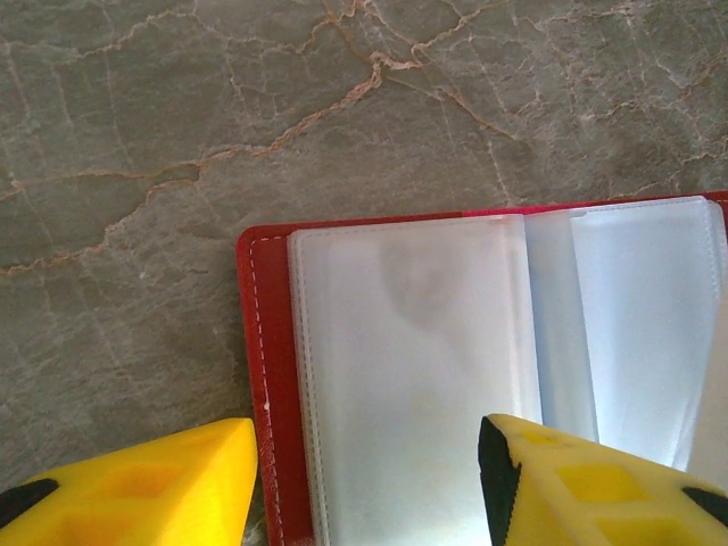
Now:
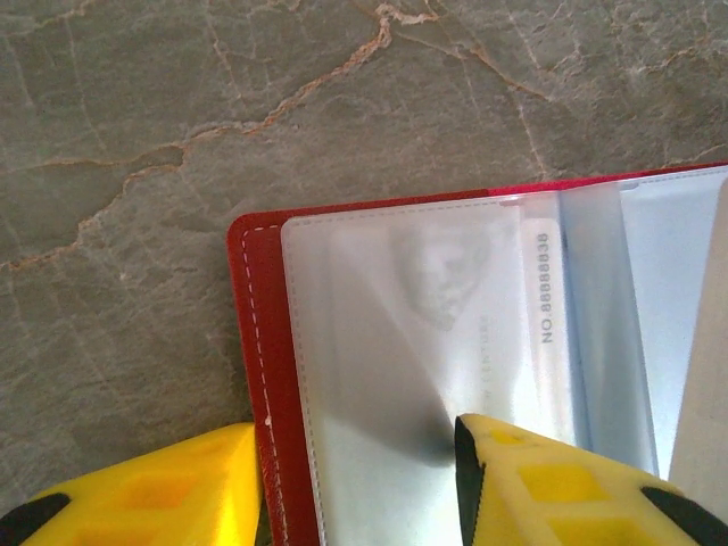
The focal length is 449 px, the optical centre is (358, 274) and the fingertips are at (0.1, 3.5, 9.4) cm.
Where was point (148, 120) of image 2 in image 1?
[171, 140]
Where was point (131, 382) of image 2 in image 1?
[145, 369]
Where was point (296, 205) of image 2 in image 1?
[297, 219]
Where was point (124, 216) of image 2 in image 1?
[146, 223]
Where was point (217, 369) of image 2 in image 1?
[221, 360]
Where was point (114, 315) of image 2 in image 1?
[132, 309]
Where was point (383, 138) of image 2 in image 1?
[373, 164]
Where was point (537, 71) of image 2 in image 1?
[504, 113]
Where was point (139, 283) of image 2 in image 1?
[156, 282]
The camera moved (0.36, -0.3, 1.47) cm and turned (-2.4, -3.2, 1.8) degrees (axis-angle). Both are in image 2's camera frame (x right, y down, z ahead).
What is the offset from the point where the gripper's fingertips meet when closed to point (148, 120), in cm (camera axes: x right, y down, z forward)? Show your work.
Match in image 1: (171, 140)
Lens distortion: small
With the camera's turn undone = (171, 140) rotated by (2.4, 3.2, -1.8) degrees = (193, 128)
Disparity in x = 193 - 148 = 45 px
Pixels from centre = 193 - 358 = -165 px
Depth = (focal length * move right - pixels from centre * move ahead) / disparity = (449 * 0.36 - (-165) * 1.47) / 45 = (161.64 - (-242.55)) / 45 = 404.19 / 45 = 9.0 cm
Right of the camera = (x - centre x) * depth / focal length = (148 - 358) * 9.0 / 449 = -4.2 cm
Down from the camera = (y - centre y) * depth / focal length = (120 - 274) * 9.0 / 449 = -3.1 cm
From the fingertips = (right, down, depth) - fingertips = (-4.2, -3.1, 9.0) - (0.1, 3.5, 9.4) = (-4.3, -6.6, -0.4) cm
Between the fingers? no
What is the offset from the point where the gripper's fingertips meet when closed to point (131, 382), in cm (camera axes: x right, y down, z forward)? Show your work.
Match in image 1: (145, 369)
Lens distortion: small
With the camera's turn undone = (145, 369) rotated by (2.4, 3.2, -1.8) degrees = (179, 353)
Disparity in x = 179 - 131 = 48 px
Pixels from centre = 179 - 358 = -179 px
Depth = (focal length * move right - pixels from centre * move ahead) / disparity = (449 * 0.36 - (-179) * 1.47) / 48 = (161.64 - (-263.13)) / 48 = 424.77 / 48 = 8.8 cm
Right of the camera = (x - centre x) * depth / focal length = (131 - 358) * 8.8 / 449 = -4.4 cm
Down from the camera = (y - centre y) * depth / focal length = (382 - 274) * 8.8 / 449 = 2.1 cm
From the fingertips = (right, down, depth) - fingertips = (-4.4, 2.1, 8.8) - (0.1, 3.5, 9.4) = (-4.5, -1.4, -0.6) cm
Between the fingers? maybe
